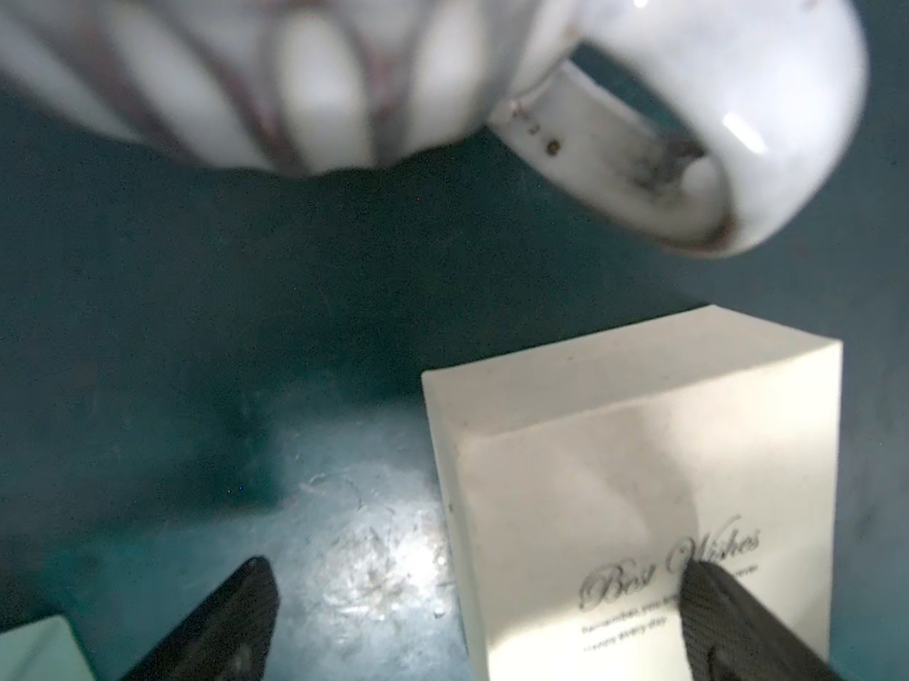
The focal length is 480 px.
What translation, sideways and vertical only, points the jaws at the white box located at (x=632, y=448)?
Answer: 1.0 in right, 1.3 in up
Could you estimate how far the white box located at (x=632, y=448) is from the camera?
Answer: 3.3 in
